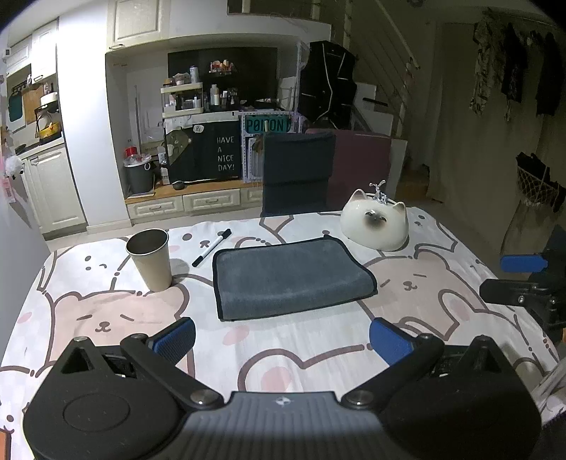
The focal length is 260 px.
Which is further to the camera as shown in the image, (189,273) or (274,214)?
(274,214)

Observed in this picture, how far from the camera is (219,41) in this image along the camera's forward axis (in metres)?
1.553

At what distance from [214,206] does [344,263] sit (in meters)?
1.802

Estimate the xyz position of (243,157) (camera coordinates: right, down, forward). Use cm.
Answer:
(-31.2, -80.4, 200.3)

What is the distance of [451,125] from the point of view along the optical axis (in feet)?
7.503

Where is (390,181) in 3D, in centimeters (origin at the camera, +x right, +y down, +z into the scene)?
(109.9, -78.3, 245.6)

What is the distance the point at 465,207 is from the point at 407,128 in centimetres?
108.5

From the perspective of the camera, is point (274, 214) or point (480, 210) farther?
point (480, 210)

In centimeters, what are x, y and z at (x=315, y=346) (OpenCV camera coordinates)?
(5.2, 14.0, 40.4)

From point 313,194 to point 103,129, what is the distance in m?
1.632

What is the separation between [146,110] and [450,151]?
3197mm

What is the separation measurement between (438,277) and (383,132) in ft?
6.682

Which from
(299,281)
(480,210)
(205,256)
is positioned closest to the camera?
(299,281)

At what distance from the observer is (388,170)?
7.148ft

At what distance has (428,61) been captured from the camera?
6.602ft

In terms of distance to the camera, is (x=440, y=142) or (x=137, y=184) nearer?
(x=137, y=184)

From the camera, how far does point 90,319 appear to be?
0.401 metres

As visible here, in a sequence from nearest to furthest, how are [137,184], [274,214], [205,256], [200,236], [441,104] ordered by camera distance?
1. [205,256]
2. [200,236]
3. [274,214]
4. [137,184]
5. [441,104]

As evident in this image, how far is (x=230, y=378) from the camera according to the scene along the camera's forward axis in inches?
13.82

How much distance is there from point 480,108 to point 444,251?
70.37 inches

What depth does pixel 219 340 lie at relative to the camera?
40.3cm

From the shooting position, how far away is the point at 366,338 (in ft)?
1.372

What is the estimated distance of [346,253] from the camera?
584mm
